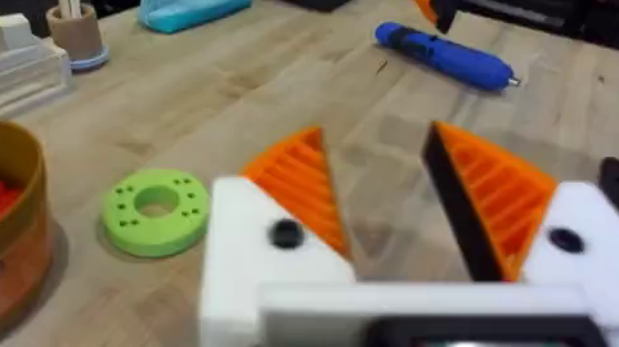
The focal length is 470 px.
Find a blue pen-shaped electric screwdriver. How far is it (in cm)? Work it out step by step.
Pixel: (444, 57)
Edges: (441, 73), (451, 41)
Size in the image = √((451 − 441)² + (73 − 41)²) = 34 px
True size ≈ 4.6 cm
Distance = focal length × true size / size in the image = 470 × 4.6 / 34 = 63.6 cm
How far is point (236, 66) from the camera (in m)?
0.643
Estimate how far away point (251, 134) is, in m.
0.511
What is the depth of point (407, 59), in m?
0.698
